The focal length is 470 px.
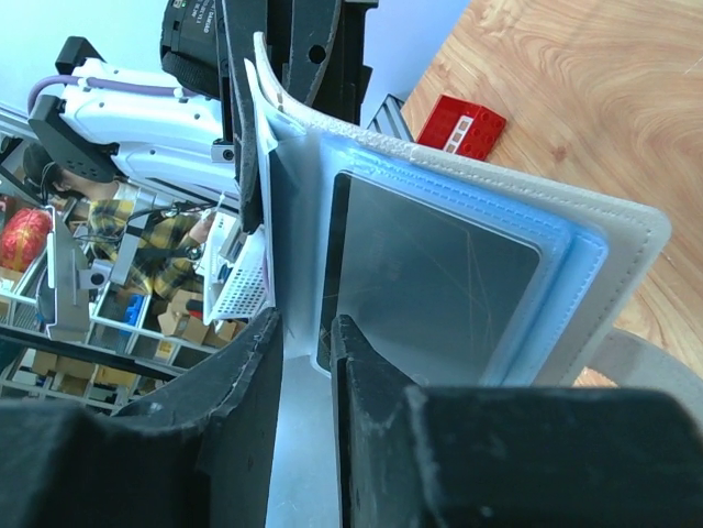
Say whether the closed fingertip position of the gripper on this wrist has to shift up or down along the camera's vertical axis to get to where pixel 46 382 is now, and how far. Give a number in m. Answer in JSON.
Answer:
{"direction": "down", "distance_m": 1.085}

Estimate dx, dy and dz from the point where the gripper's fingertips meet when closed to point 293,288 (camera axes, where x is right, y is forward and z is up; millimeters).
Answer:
(-5, 6, 9)

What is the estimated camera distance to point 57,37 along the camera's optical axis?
648mm

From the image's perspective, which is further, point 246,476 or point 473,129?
point 473,129

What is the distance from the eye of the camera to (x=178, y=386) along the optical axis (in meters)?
0.084

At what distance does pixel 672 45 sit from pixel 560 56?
109mm

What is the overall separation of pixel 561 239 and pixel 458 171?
28 millimetres

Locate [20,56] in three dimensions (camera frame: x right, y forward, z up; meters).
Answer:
(-0.489, 0.660, 0.306)

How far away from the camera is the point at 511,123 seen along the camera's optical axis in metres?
0.458

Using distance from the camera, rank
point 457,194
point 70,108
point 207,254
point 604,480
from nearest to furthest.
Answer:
1. point 604,480
2. point 457,194
3. point 70,108
4. point 207,254

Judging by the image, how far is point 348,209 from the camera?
0.129 metres

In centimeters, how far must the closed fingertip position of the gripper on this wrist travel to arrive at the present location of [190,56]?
22.2

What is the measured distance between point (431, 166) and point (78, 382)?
506.9 centimetres

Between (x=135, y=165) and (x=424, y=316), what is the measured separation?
0.430 meters

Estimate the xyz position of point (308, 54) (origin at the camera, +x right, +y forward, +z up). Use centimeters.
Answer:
(-1.9, 20.1, 9.0)

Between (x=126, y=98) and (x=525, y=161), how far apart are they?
0.352 meters

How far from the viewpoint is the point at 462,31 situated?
61.2 centimetres

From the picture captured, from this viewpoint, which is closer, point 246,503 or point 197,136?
point 246,503

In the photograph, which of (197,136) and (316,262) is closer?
(316,262)

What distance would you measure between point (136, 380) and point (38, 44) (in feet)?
14.496

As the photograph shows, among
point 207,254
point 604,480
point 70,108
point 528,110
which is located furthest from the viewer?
point 207,254

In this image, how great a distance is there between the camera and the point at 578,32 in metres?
0.416

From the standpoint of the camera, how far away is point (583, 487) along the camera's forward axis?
0.102ft

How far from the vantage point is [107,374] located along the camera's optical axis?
4383 millimetres

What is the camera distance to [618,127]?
34.5 cm

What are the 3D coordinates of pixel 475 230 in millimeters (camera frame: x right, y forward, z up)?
(30, 117, 8)

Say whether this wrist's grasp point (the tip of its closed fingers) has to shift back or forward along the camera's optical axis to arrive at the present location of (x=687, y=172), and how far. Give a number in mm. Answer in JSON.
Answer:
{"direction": "forward", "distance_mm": 141}
